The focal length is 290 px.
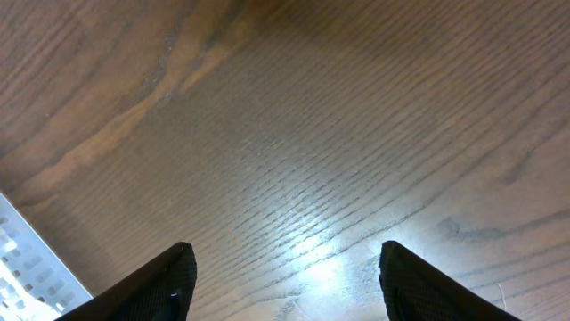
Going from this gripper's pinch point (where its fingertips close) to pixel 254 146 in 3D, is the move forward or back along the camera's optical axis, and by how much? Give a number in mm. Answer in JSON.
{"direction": "forward", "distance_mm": 111}

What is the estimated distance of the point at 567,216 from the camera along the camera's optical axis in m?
0.195

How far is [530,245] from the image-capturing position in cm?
20.3

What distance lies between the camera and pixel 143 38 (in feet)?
0.635

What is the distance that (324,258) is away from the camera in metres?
0.223

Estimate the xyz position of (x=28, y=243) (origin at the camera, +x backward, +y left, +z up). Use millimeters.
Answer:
(-246, 218, -73)

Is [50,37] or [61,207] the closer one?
[50,37]

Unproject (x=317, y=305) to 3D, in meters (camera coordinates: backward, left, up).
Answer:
(-0.236, -0.029, -0.120)

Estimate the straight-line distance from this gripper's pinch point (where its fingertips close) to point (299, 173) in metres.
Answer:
0.116

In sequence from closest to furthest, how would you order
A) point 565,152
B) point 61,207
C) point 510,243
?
point 565,152
point 510,243
point 61,207

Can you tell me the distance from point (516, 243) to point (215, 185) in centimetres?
22.1

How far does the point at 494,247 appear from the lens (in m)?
0.206

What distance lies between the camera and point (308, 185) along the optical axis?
0.209 meters

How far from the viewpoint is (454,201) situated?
201 millimetres

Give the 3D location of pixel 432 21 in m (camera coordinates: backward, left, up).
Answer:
(-0.173, -0.091, 0.083)

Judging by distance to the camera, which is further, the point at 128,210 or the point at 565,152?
the point at 128,210

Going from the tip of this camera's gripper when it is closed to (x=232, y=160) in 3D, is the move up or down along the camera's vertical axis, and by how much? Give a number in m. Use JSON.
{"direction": "up", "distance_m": 0.034}

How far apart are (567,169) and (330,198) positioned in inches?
6.08

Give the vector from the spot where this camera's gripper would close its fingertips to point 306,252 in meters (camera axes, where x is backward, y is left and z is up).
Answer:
(-0.129, -0.019, -0.038)

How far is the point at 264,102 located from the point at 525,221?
199 mm

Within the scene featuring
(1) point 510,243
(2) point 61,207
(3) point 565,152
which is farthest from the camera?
(2) point 61,207

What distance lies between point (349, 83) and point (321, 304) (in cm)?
17.5

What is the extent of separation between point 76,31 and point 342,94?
187 mm

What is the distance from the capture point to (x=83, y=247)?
24.5 centimetres

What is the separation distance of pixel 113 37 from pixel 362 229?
0.726ft

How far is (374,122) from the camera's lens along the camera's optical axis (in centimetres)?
19.2

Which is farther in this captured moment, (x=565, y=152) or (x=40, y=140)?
(x=40, y=140)
